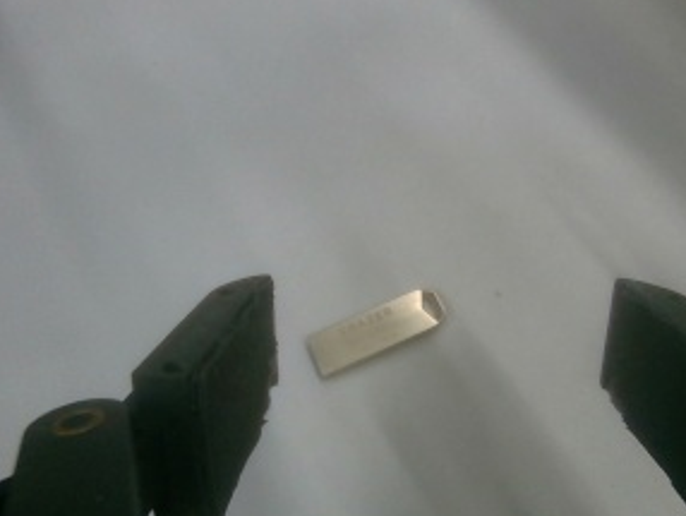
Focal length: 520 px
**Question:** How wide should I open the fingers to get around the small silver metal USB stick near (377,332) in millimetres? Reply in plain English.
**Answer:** The real width of the small silver metal USB stick near (377,332) is roughly 12 mm.

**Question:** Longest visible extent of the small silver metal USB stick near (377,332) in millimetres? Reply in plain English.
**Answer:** In real life, the small silver metal USB stick near (377,332) is about 39 mm long.

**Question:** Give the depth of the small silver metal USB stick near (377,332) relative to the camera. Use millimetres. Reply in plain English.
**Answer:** The small silver metal USB stick near (377,332) lies at roughly 145 mm from the camera.

